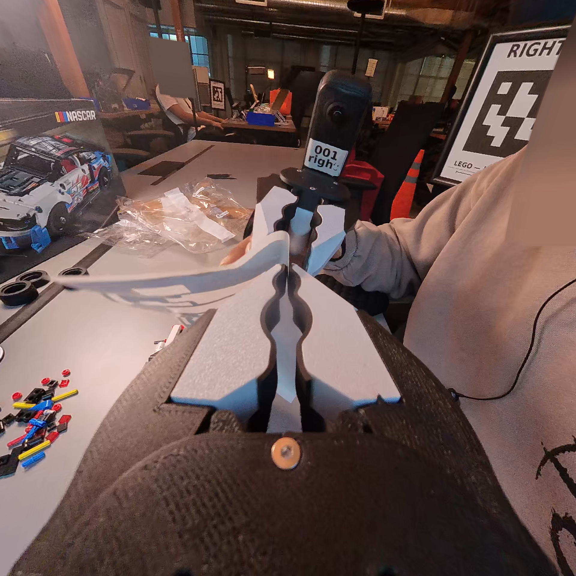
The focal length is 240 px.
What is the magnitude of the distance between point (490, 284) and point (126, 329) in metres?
0.488

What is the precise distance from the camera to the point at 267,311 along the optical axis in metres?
0.097

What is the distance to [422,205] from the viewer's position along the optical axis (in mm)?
3205

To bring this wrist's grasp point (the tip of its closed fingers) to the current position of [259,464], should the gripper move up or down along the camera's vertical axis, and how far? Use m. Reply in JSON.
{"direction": "down", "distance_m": 0.050}

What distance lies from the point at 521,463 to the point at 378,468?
25.7 centimetres

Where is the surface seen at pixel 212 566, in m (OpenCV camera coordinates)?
(-0.012, 0.043, 0.037)

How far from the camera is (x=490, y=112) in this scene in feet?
1.796

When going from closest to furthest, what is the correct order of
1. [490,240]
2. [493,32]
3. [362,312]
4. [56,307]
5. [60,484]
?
[362,312] → [60,484] → [490,240] → [56,307] → [493,32]

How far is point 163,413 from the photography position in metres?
0.061

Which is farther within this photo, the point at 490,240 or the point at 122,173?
the point at 122,173

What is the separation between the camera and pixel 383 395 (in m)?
0.066

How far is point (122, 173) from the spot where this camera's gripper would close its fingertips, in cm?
104.6

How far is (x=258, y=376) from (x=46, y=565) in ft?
0.156

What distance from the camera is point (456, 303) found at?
0.977ft

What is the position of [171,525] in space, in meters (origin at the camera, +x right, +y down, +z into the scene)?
(-0.020, 0.040, 0.041)

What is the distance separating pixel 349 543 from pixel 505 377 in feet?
0.899

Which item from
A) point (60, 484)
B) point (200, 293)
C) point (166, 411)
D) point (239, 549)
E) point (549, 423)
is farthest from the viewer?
point (60, 484)

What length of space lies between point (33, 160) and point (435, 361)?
29.39 inches

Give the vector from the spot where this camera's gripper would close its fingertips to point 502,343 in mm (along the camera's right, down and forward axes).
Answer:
(210, 68, 83)

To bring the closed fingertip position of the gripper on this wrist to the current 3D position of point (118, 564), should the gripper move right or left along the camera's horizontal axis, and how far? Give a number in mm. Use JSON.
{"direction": "left", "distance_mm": 26}

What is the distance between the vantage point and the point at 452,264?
0.314m

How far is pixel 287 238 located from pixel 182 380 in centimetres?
9.7

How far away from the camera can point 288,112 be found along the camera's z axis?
11.513ft

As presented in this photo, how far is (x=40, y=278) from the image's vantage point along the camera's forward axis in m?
0.433

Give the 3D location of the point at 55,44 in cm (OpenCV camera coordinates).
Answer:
(-258.0, -269.6, 267.6)

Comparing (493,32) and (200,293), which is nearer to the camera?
(200,293)
